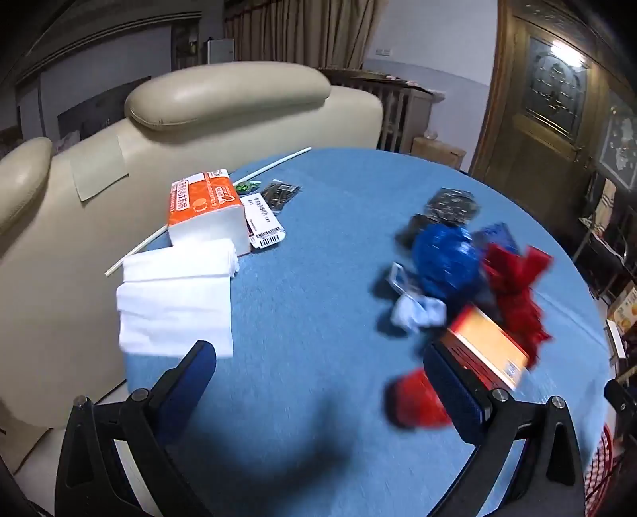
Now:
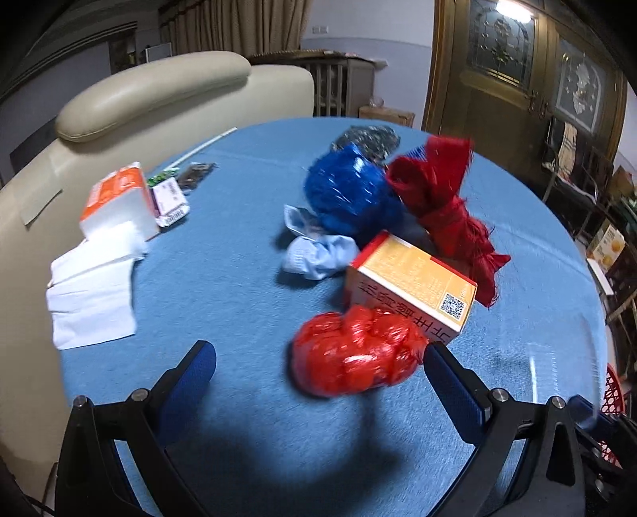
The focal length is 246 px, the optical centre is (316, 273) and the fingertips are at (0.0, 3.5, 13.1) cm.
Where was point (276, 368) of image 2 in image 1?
[377, 405]
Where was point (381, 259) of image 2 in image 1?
[470, 329]
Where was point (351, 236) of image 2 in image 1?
[443, 300]
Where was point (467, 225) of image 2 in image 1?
[531, 311]
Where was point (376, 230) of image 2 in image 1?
[464, 300]
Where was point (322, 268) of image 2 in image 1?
[420, 325]
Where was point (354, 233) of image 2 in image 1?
[446, 299]
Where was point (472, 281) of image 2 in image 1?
[525, 352]
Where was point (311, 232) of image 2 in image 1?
[410, 290]
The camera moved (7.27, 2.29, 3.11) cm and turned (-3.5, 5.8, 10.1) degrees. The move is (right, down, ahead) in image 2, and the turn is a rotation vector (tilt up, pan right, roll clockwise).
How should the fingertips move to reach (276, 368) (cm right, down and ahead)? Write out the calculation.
In image 1: (377, 405)
Lens distortion: too large to triangulate
Depth by eye ≈ 15.2 cm
Right of the camera ≈ -2.7 cm
Down from the camera ≈ 6.3 cm
Offset = (right, down, depth) - fingertips = (-2.7, 6.3, 15.2) - (0.0, 3.5, 13.1) = (-2.7, 2.8, 2.1) cm
Would the fingertips close on that exact spot? no
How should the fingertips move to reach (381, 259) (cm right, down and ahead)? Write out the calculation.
In image 1: (470, 329)
Lens distortion: too large to triangulate
Depth by eye ≈ 15.4 cm
Right of the camera = (x - centre x) * depth / focal length = (381 - 316) * 15.4 / 246 = 4.1 cm
Down from the camera = (y - centre y) * depth / focal length = (259 - 273) * 15.4 / 246 = -0.9 cm
Offset = (right, down, depth) - fingertips = (4.1, -0.9, 15.4) - (0.0, 3.5, 13.1) = (4.1, -4.4, 2.3) cm
Would the fingertips close on that exact spot? no
